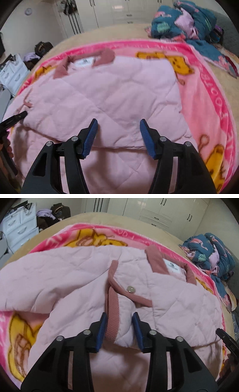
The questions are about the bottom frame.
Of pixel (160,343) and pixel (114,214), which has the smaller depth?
pixel (160,343)

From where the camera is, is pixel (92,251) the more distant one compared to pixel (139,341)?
yes

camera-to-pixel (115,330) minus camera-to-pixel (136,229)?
around -20.3 in

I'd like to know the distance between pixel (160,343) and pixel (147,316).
around 2.6 in

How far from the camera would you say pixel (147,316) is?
around 5.0 in

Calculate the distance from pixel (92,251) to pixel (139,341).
around 8.5 in

